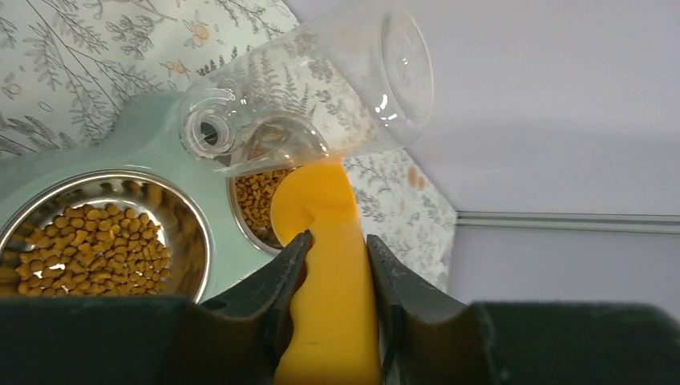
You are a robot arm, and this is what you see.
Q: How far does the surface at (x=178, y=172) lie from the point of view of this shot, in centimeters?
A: 23.8
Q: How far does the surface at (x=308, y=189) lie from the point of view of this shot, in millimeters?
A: 179
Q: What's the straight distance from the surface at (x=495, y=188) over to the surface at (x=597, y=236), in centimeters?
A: 22.4
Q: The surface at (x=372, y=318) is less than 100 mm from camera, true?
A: yes
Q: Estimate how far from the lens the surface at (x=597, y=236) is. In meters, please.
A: 0.681
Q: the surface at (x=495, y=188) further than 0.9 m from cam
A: no
